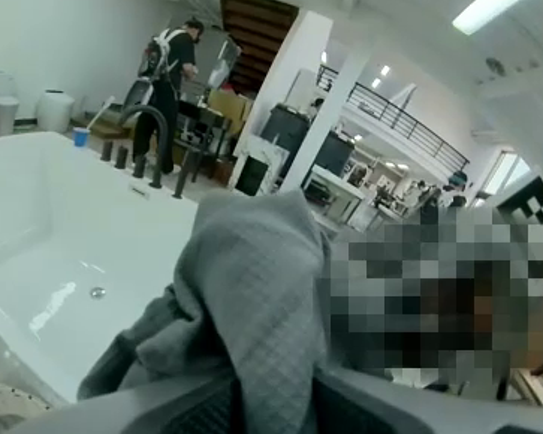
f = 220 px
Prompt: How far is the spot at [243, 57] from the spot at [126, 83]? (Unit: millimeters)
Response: approx. 2174mm

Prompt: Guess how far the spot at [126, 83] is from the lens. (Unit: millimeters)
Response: approx. 3567mm

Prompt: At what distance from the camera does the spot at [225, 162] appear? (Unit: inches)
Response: approx. 120.4in

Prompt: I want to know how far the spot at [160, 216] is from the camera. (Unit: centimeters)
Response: approx. 82.3cm

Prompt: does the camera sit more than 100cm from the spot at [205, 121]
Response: yes

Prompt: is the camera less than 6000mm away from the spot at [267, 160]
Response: yes

